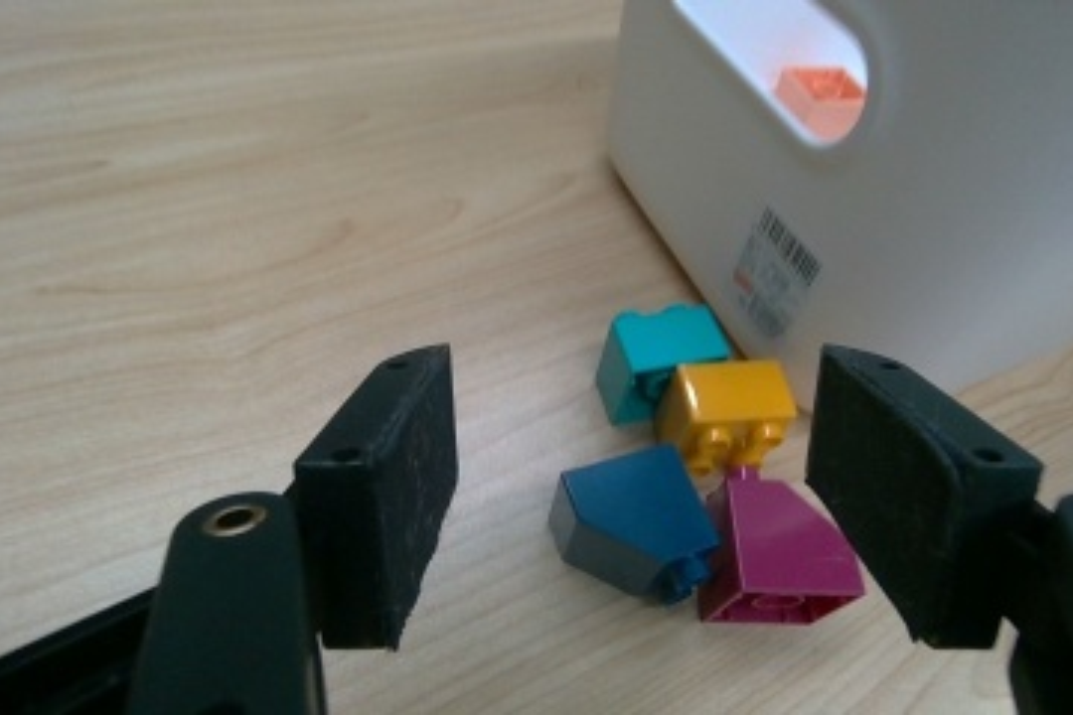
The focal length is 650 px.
How broad is the yellow block at (x=728, y=406)? Use centimeters. No need to be exact. Answer in JSON. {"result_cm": 4}
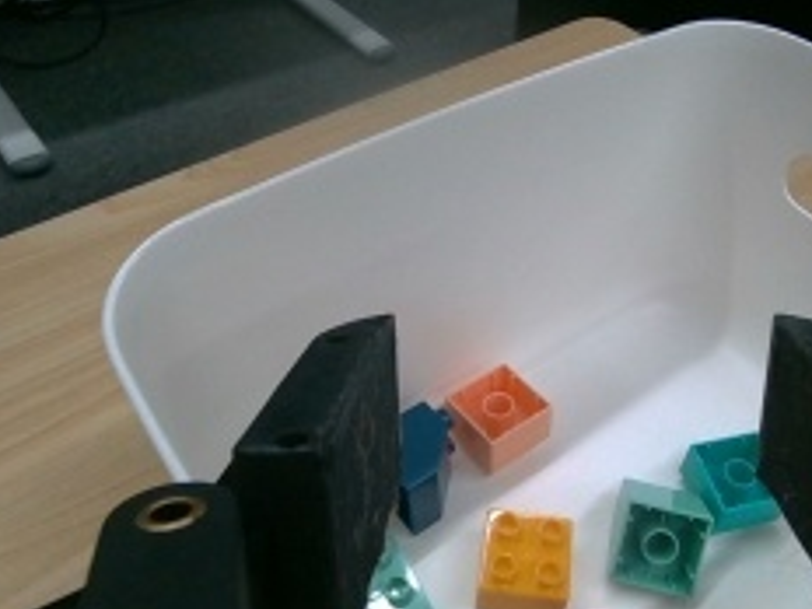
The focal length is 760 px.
How broad is the small teal brick at (x=663, y=519)? Use centimeters. No need to be exact. Answer in JSON. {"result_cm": 3}
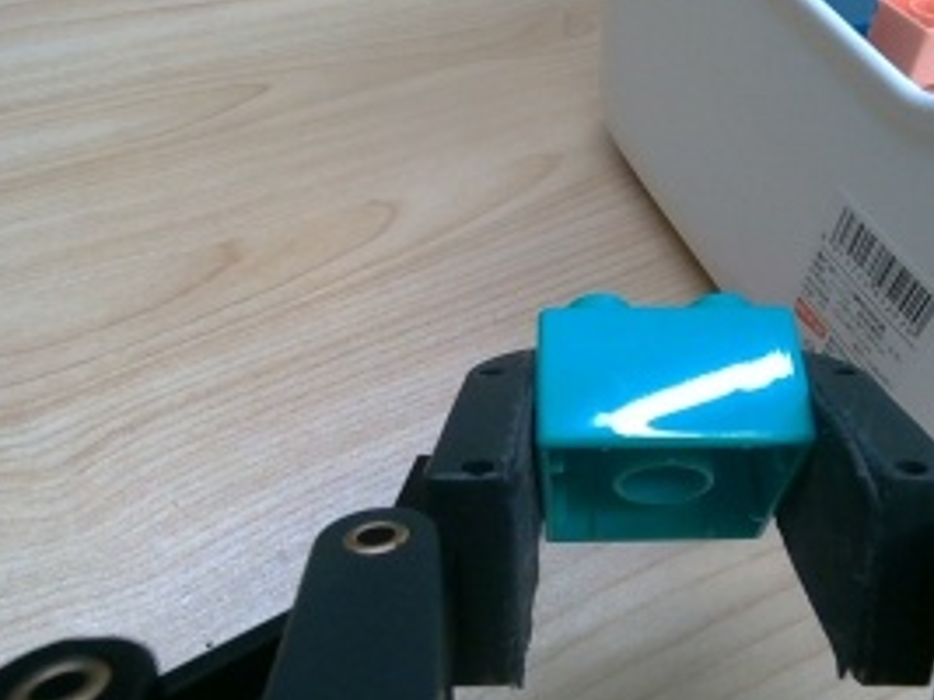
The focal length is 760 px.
How broad is the teal toy brick at (x=673, y=432)? Use centimeters. No need to be exact. Answer in JSON. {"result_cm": 3}
